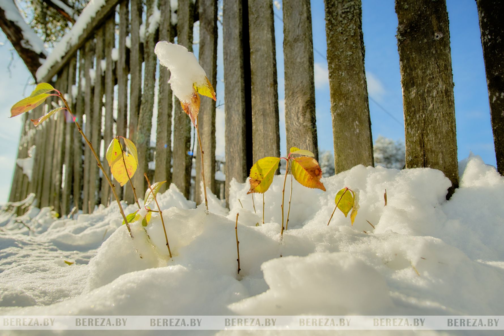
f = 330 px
Query: How long is it, the green leaf near (28, 104)?
a: 3.0cm b: 4.8cm
Result: b
Query: teleop here, will the clump of snow on leaf near (181, 69) fit between the pads at 2cm open?
a: Yes b: No
Result: b
Query: What is the distance between the green leaf near (28, 104) and the young sapling near (38, 100), measured point to point?
Result: 1.0cm
Query: The reddish leaf stalk near (99, 164): how wide?
Result: 0.3cm
Query: Report the point-to-point distance between the reddish leaf stalk near (99, 164) and the clump of snow on leaf near (181, 69).
a: 9.1cm b: 5.6cm c: 14.9cm
Result: c
Query: So how long's the reddish leaf stalk near (99, 164)?
a: 17.8cm b: 52.2cm c: 89.4cm d: 30.5cm
Result: a
